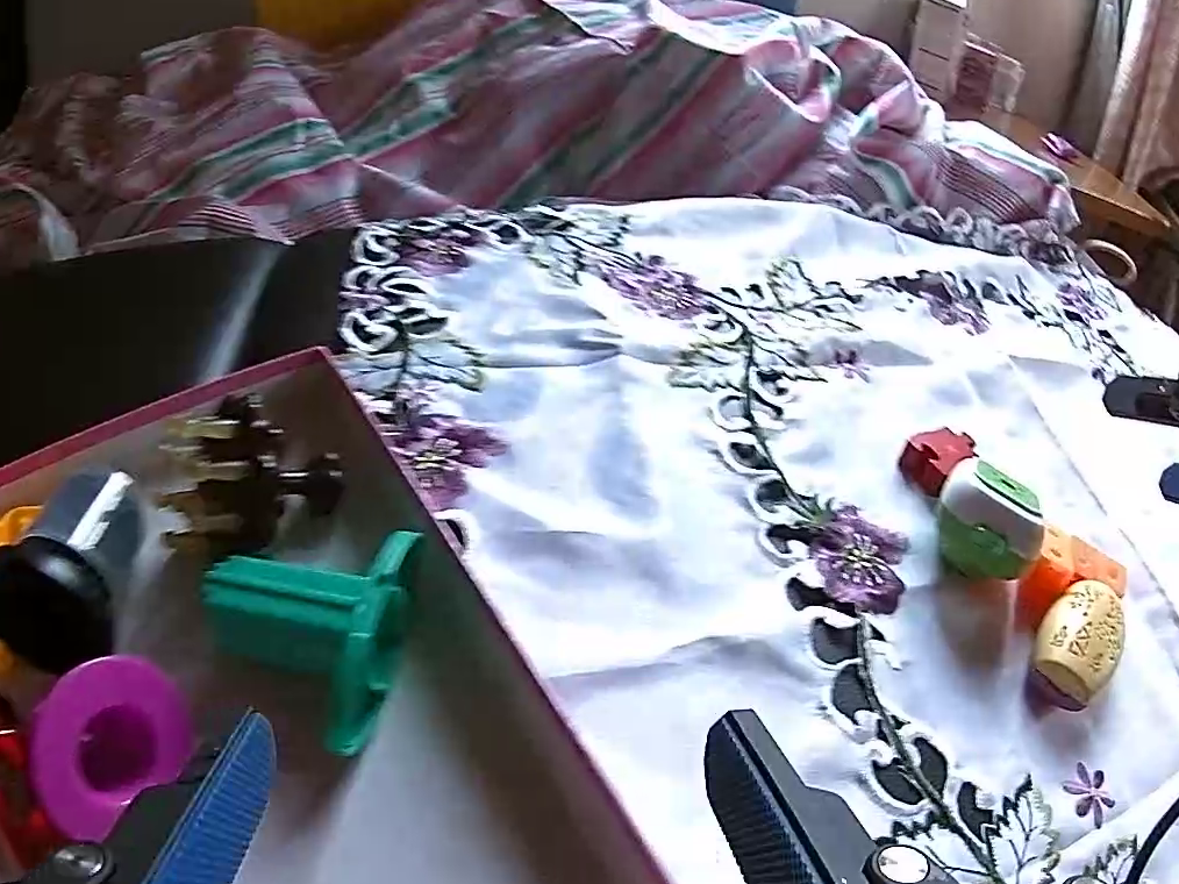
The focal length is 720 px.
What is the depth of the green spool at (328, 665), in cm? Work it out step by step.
Actual size ≈ 5.7 cm
Edge pixels: (312, 565), (344, 756)
Size in the image = √((344 - 312)² + (756 - 565)²) = 194 px
Depth = focal length · actual size / size in the image = 720 · 5.7 / 194 = 21.2 cm
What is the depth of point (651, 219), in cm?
45.2
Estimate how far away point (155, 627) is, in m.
0.238
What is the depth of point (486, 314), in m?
0.377
